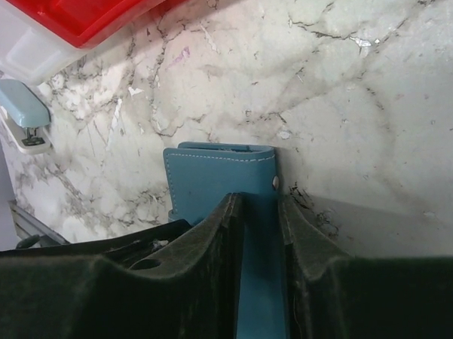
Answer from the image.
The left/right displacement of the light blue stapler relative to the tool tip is 25cm left.
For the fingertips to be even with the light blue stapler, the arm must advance 17cm.
